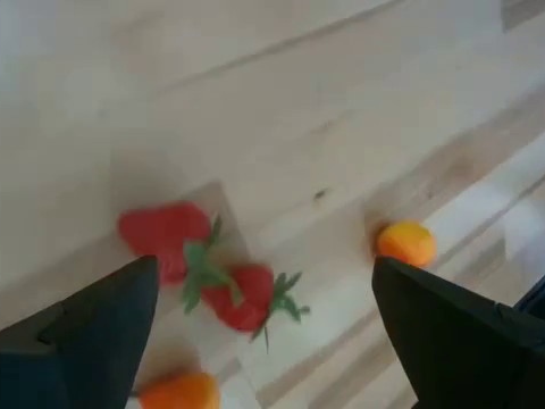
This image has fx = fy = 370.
With scissors working up from the picture's bottom, which of the red strawberry at column 245, row 317 or the orange-yellow fruit at column 408, row 242 do they reach first?
=> The red strawberry.
If you cropped inward from the left edge of this photo, which would be cut off first, the orange-yellow fruit at column 408, row 242 or the red strawberry at column 245, row 317?
=> The red strawberry.
In a list sorted by increasing x-coordinate, would an object exactly at the image centre come after or before the orange-yellow fruit at column 408, row 242?
=> Before.
